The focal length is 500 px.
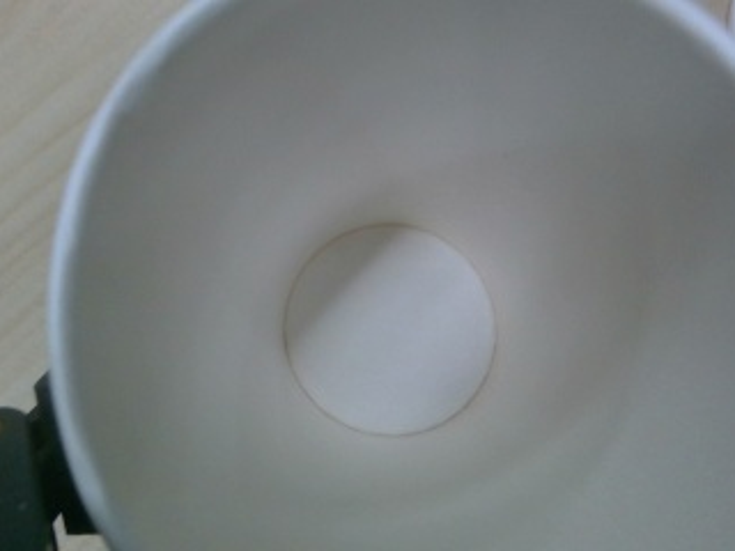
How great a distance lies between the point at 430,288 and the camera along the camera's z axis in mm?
140

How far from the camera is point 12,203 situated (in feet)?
0.466

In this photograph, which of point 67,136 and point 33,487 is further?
point 67,136

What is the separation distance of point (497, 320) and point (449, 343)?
0.94 inches

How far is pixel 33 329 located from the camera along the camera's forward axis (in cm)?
13.8

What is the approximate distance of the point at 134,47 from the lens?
15.0 cm

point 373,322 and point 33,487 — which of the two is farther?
point 373,322

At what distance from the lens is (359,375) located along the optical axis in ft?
0.406

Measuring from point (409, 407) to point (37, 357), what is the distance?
4.18 inches

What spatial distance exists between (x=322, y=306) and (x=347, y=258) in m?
0.014

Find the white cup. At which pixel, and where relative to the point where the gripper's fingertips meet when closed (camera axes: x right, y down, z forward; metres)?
(389,329), offset (0.004, 0.007, 0.024)

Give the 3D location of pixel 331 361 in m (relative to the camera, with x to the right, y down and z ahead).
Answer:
(-0.009, 0.021, 0.123)

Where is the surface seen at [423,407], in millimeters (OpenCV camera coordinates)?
(14, 33, 127)

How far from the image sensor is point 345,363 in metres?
0.123

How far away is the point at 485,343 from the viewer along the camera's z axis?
0.133 meters

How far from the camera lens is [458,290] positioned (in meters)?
0.140

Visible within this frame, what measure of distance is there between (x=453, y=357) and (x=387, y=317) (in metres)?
0.021

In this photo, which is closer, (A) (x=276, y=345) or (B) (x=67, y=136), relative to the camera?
(A) (x=276, y=345)
